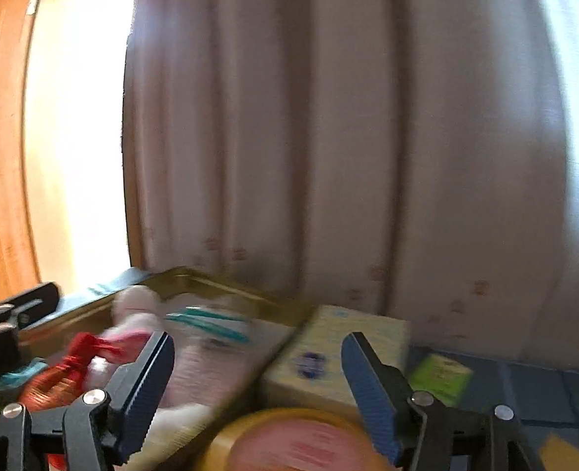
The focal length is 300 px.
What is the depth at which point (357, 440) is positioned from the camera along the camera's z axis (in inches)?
5.60

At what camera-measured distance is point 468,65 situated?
22.2cm

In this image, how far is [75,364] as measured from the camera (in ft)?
0.568

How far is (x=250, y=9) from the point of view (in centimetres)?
26.0

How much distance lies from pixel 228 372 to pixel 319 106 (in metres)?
0.261

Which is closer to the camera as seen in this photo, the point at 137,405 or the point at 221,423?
the point at 137,405

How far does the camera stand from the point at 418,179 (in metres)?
0.282

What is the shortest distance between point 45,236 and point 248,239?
1.077 meters

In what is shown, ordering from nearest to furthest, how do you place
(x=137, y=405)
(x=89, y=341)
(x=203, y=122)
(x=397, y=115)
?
(x=137, y=405) < (x=89, y=341) < (x=397, y=115) < (x=203, y=122)

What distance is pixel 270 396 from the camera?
19.8 cm

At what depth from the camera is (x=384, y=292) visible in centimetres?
33.6

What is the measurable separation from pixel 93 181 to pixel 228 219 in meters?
0.834

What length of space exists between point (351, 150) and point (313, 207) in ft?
0.248

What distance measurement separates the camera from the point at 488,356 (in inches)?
11.64

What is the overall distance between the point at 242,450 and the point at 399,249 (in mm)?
253

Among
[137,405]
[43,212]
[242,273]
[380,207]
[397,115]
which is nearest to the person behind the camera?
[137,405]

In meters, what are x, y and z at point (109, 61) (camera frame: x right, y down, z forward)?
(-0.545, -0.568, 0.720)

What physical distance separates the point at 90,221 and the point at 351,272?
1.089 meters

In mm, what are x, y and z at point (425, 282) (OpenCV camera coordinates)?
(152, 49, 310)

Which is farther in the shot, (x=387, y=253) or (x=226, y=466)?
(x=387, y=253)

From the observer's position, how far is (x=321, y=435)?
14.7cm

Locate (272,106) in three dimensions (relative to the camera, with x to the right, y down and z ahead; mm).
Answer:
(-15, -138, 303)

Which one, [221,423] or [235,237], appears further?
[235,237]
